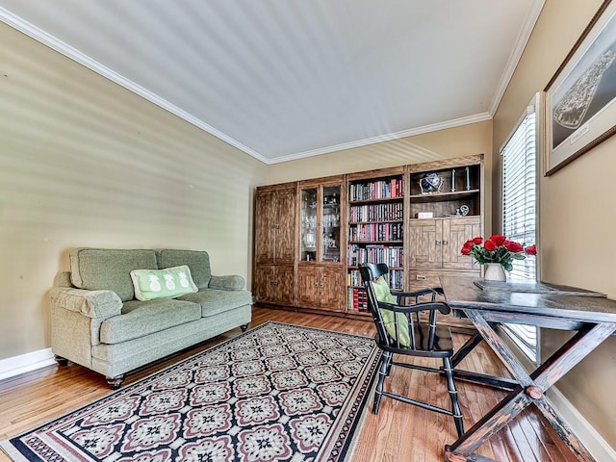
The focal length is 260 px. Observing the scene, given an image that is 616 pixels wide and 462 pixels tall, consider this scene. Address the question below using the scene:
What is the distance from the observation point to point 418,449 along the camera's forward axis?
1283mm

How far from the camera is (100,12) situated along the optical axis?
1.93m

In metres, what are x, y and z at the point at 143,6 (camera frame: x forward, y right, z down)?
(1.88, -1.17, -1.61)

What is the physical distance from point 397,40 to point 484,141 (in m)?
1.97

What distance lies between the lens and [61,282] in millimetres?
2197

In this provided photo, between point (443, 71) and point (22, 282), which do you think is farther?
point (443, 71)

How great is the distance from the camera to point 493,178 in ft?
10.4

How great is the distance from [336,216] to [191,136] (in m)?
2.28

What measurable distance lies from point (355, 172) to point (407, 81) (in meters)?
1.40

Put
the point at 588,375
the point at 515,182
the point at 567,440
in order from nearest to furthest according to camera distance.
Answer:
the point at 567,440, the point at 588,375, the point at 515,182

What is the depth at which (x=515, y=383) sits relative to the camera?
66.2 inches

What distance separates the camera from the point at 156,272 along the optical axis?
2.63m

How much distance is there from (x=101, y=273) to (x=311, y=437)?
7.03ft

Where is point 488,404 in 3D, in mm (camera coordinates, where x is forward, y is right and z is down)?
(1660, 1143, 1101)

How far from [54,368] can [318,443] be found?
2261 mm

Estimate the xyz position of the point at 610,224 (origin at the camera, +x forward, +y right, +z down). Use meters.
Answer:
(1.12, 1.30, -0.03)

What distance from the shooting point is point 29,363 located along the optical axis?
208 centimetres

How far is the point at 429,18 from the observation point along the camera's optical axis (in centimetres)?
195

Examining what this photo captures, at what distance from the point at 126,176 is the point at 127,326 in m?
1.68

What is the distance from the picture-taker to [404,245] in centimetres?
332

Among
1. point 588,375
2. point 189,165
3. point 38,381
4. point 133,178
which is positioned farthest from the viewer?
point 189,165

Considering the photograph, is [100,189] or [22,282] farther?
[100,189]
